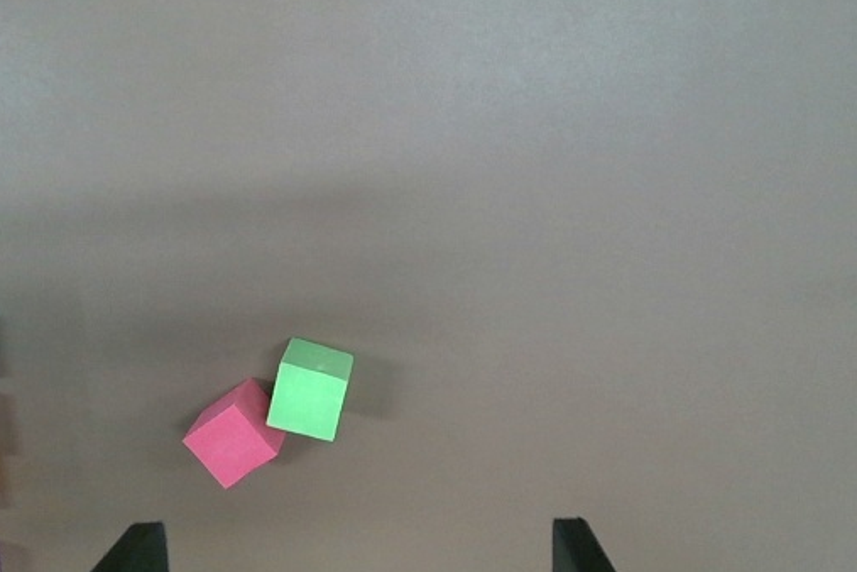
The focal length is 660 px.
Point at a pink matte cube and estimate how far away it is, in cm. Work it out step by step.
Pixel: (234, 440)
Opposite edges: (201, 461), (266, 415)
Apparent size = sqrt((266 - 201)^2 + (461 - 415)^2) = 80 px
Real size ≈ 6.8 cm
Distance from the camera = focal length * real size / apparent size = 660 * 6.8 / 80 = 56.1 cm
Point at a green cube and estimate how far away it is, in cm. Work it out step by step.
Pixel: (311, 378)
Opposite edges: (299, 434), (321, 345)
Apparent size = sqrt((321 - 299)^2 + (434 - 345)^2) = 92 px
Real size ≈ 8.0 cm
Distance from the camera = focal length * real size / apparent size = 660 * 8.0 / 92 = 57.4 cm
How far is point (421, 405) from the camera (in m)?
0.614
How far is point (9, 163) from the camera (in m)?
0.562
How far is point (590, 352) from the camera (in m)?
0.598
